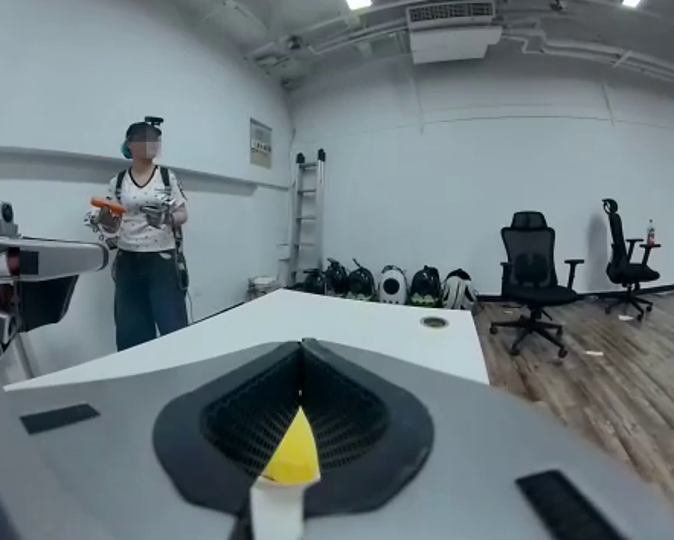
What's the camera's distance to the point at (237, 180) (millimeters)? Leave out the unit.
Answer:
2132
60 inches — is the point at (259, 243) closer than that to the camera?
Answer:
no
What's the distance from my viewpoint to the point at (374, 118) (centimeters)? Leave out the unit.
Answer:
253.1
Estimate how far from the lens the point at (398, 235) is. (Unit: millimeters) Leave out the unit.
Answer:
2742
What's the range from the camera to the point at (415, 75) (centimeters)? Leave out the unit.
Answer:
222.8
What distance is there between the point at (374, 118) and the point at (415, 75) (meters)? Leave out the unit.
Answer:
0.781
